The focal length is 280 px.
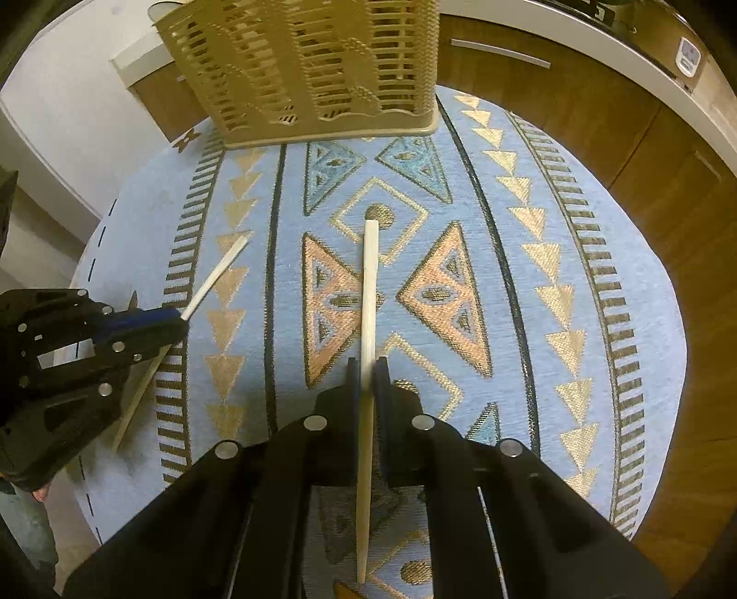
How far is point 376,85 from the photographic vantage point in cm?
14.7

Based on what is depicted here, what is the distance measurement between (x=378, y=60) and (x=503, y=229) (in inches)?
5.13

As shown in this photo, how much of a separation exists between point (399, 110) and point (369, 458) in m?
0.215

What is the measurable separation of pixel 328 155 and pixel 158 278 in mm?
157

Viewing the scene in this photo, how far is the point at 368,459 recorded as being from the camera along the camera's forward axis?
0.397 feet

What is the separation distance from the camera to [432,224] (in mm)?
157

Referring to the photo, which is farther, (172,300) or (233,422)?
(172,300)

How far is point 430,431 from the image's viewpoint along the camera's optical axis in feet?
0.251

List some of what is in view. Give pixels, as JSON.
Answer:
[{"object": "pale blue cloth", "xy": [612, 286]}]

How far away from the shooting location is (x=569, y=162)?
166mm

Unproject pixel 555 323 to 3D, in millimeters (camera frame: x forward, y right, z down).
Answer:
(131, 103, 13)

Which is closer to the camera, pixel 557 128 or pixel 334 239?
pixel 334 239

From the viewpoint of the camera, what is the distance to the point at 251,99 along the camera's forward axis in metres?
0.157

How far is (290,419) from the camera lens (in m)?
0.131

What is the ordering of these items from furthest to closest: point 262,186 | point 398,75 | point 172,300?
point 262,186, point 172,300, point 398,75

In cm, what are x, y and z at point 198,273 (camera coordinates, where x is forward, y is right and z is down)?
(16.6, -11.3, -1.8)

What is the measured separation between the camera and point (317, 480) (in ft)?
0.218

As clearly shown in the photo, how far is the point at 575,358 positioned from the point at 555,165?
145 millimetres
